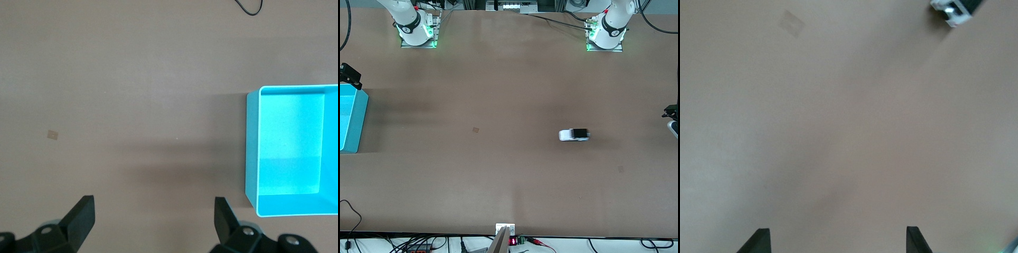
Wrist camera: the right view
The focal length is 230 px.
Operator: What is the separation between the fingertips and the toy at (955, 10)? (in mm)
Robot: 343 millimetres
